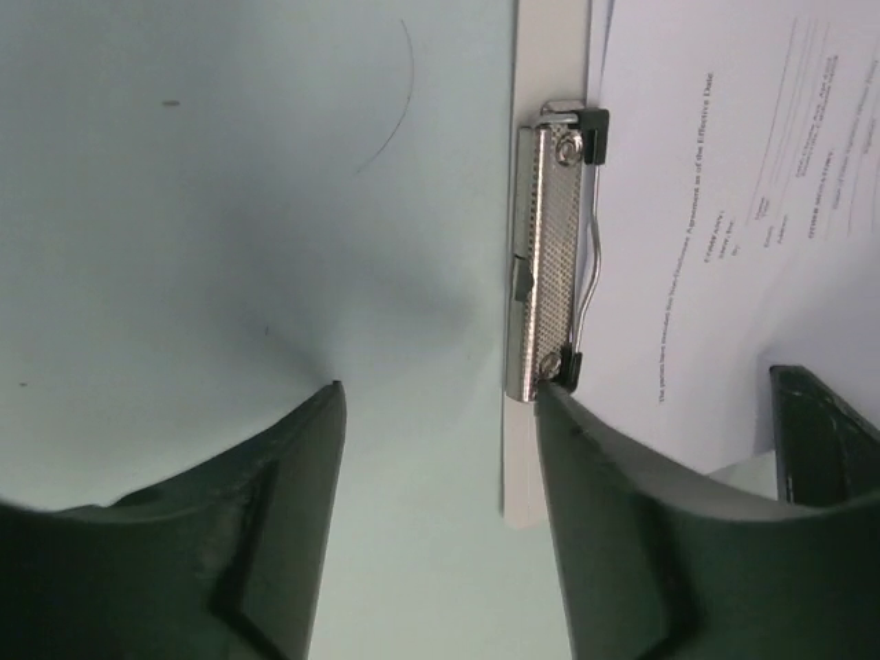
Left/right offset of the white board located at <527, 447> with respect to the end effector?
3.4 centimetres right
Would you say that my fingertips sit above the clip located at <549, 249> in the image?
no
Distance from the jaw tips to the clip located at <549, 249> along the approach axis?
3.7 centimetres
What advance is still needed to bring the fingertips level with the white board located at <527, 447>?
0.9 centimetres
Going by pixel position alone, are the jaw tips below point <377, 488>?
no
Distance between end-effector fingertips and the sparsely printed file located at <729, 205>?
13.8 centimetres
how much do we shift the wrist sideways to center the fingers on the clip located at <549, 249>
3.4 centimetres right
